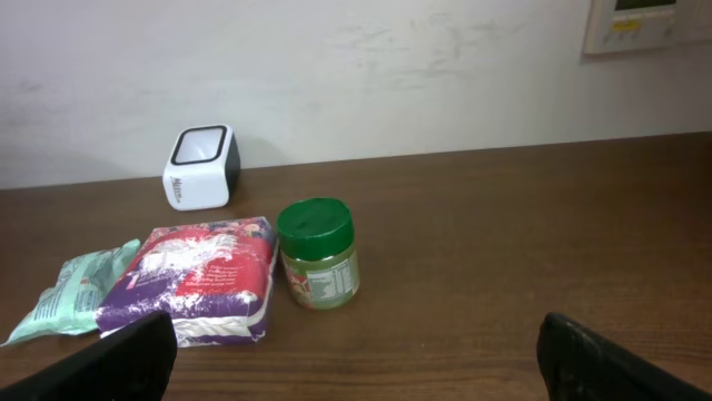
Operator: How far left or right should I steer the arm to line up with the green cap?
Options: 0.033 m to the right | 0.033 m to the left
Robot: 0.033 m to the left
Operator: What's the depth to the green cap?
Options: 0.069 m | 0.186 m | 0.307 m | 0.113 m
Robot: 0.307 m
